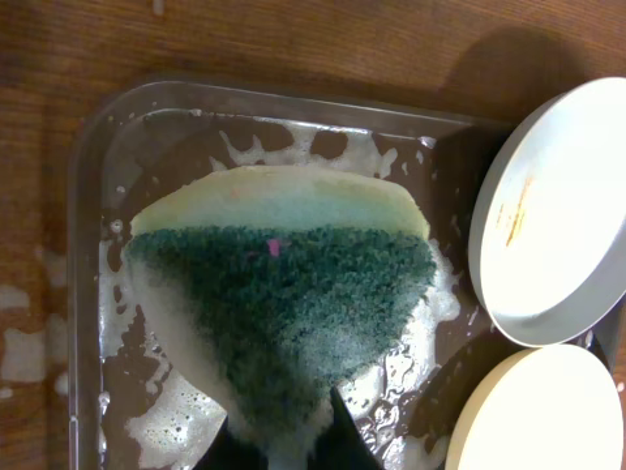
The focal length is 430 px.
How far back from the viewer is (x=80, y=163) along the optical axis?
174mm

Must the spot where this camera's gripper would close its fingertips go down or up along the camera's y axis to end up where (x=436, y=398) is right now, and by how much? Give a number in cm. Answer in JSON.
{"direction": "down", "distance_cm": 8.3}

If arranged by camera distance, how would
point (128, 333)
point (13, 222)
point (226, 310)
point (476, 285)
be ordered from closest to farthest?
point (226, 310) → point (13, 222) → point (128, 333) → point (476, 285)

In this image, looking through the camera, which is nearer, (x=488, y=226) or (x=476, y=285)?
(x=488, y=226)

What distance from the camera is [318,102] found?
0.223 metres

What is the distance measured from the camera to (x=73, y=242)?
176mm

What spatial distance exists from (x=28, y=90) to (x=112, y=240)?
7.3 cm

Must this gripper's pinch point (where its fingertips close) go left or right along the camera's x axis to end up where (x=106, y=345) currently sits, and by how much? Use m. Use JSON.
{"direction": "left", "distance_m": 0.095}

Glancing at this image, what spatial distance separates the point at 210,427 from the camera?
232mm

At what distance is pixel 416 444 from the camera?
0.999ft

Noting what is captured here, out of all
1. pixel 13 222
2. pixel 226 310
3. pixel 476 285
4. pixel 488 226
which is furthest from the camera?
pixel 476 285

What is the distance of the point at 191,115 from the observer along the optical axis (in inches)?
7.93

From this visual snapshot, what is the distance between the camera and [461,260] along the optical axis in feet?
0.965

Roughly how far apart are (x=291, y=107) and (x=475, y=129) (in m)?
0.125

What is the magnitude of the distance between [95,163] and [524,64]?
27.8 cm

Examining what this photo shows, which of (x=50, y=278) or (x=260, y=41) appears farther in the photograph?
(x=260, y=41)

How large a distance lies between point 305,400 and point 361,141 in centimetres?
19.2

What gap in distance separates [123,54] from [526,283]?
0.303 m

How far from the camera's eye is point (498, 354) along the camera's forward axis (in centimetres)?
32.7

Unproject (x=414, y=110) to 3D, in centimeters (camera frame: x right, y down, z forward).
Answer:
(5.7, -7.1, 24.4)

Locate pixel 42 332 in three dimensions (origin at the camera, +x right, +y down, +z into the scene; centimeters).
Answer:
(-12.7, 4.5, 19.1)

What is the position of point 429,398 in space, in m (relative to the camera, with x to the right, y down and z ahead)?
(0.082, 0.116, 0.303)

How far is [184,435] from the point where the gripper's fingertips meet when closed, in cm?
16.4

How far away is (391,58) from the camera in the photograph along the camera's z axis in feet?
0.816

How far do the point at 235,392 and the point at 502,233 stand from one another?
0.264 m

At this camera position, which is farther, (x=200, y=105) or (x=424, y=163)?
(x=424, y=163)

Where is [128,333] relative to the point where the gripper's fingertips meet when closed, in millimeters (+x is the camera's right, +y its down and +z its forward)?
(-86, 15, 110)
